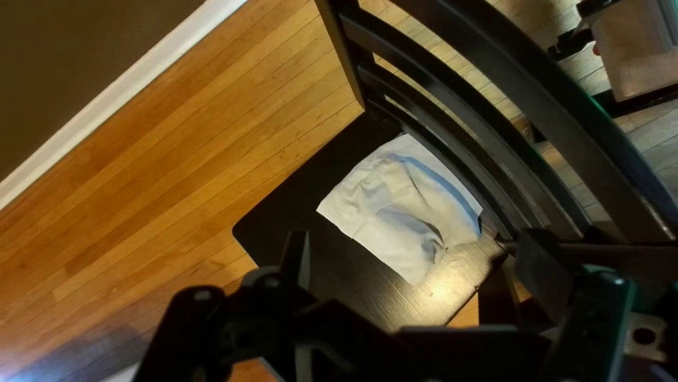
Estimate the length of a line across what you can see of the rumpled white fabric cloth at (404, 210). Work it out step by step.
Real size ~ 22.8 cm
Opposite edges: (356, 165), (443, 248)
Apparent size = sqrt((443 - 356)**2 + (248 - 165)**2) = 120 px
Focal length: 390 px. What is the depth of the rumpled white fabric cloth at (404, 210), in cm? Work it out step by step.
Depth = focal length * real size / apparent size = 390 * 22.8 / 120 = 74.1 cm
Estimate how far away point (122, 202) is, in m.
1.617
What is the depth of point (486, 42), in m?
0.262
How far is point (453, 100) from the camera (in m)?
0.401
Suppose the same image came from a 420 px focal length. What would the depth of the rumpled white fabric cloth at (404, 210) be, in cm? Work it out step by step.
Depth = focal length * real size / apparent size = 420 * 22.8 / 120 = 79.8 cm
